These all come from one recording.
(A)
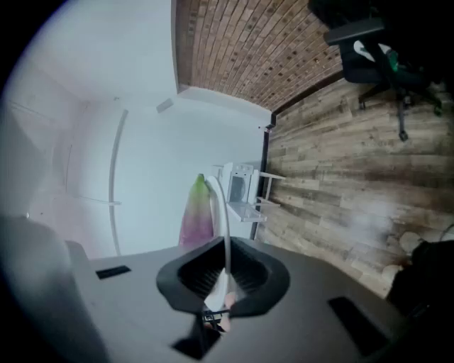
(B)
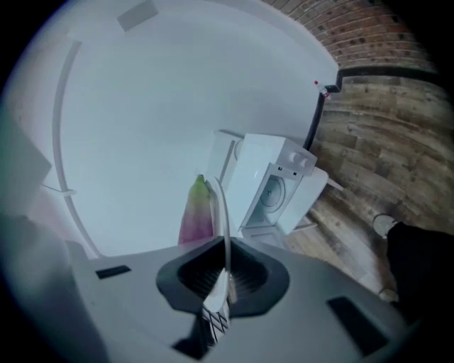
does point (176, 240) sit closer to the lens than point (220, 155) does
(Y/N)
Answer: N
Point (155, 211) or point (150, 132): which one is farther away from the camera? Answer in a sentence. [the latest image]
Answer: Point (155, 211) is further away.
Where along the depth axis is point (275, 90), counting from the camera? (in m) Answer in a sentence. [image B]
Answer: The depth is 0.54 metres.
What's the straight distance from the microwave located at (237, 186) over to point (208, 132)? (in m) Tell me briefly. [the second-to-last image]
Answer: roughly 0.78 metres
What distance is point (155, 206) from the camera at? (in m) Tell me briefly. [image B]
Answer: Around 0.68 metres.
